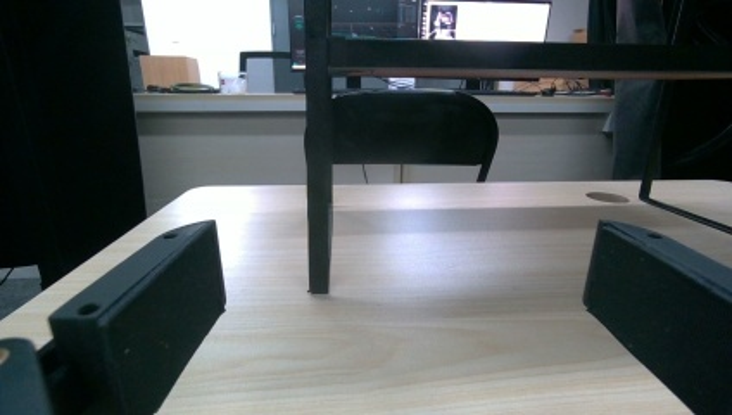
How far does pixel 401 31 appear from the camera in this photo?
67.99 inches

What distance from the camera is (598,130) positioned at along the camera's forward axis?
5.153 ft

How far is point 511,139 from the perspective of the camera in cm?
156.0

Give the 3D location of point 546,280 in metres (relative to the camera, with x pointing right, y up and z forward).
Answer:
(0.148, -0.059, 0.305)

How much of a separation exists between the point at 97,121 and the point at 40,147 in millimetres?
182

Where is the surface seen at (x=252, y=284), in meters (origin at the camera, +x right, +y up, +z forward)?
(-0.090, -0.061, 0.299)

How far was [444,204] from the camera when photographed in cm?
49.8

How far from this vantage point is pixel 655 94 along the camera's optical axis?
1.238 m

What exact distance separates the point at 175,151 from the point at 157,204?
234 millimetres

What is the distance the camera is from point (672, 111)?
1253 mm

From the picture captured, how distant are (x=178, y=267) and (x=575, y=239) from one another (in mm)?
406

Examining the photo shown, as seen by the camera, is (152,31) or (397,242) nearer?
(397,242)

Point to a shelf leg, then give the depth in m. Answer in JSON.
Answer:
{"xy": [318, 173], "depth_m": 0.256}

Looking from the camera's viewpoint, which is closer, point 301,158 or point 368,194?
point 368,194

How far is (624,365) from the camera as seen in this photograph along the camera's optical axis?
0.212 meters

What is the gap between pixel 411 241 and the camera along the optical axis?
38.5 centimetres

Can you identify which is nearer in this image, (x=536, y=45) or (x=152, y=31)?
(x=536, y=45)

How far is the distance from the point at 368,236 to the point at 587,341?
8.66 inches
